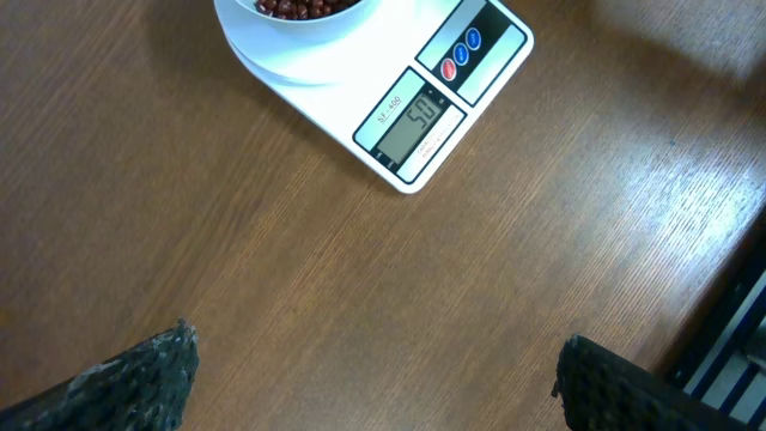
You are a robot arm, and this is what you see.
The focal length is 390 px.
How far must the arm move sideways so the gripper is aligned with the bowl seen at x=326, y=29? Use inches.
Left: 1.4 in.

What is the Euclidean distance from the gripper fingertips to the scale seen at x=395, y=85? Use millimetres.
Around 224 mm.

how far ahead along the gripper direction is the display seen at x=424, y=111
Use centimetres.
Around 21.5 cm.

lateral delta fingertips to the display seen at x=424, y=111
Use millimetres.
Right: 30 mm.

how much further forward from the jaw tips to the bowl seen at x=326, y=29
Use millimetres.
Around 193 mm.

